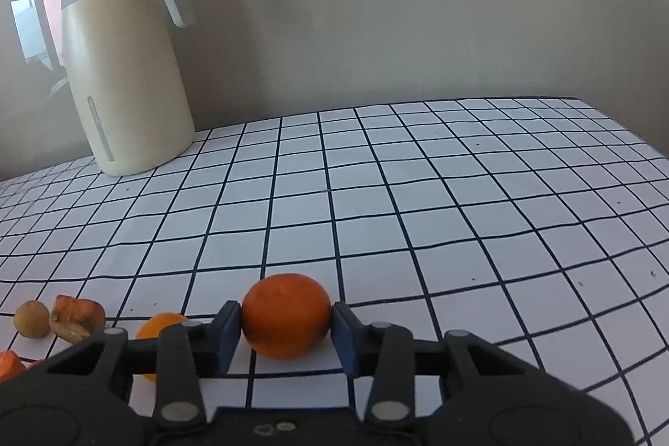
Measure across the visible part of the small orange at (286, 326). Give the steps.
Actual size ~ 3.4 cm
Endpoints: (286, 273), (286, 358)
Size in pixels = 358 - 273 = 85 px
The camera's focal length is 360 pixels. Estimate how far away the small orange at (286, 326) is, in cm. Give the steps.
Depth = focal length * actual size / size in pixels = 360 * 3.4 / 85 = 14.4 cm
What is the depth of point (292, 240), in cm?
24.6
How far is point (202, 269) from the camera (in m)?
0.236
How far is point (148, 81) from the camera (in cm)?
34.4
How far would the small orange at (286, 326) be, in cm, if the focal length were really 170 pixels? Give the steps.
Depth = focal length * actual size / size in pixels = 170 * 3.4 / 85 = 6.8 cm
